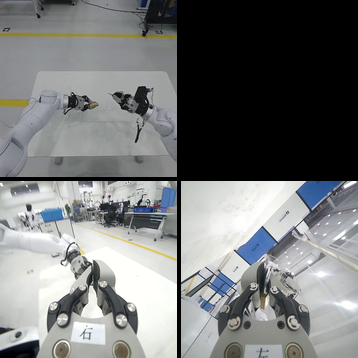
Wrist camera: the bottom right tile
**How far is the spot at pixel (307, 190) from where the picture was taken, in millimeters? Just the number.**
2236

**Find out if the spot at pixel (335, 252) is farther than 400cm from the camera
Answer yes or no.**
yes

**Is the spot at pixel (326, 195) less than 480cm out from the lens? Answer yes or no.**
yes

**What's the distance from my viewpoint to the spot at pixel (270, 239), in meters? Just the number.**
3.093

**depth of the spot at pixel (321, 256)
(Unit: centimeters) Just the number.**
966.4

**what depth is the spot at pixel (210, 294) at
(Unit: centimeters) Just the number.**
507.8

